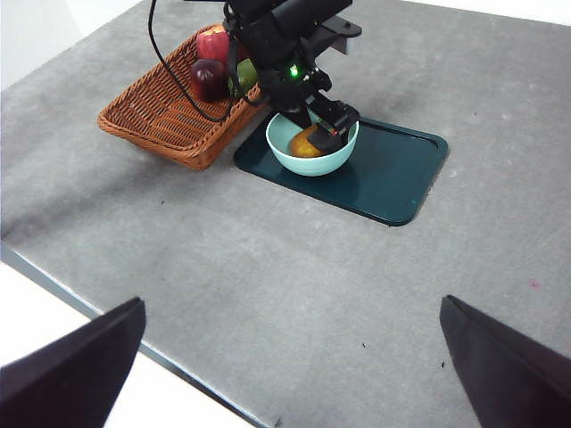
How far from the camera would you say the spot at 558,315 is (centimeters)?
39 cm
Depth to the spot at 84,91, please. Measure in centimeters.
74 cm
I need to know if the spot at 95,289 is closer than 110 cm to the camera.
yes
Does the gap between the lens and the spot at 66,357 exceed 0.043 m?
yes
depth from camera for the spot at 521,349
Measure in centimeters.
9 cm
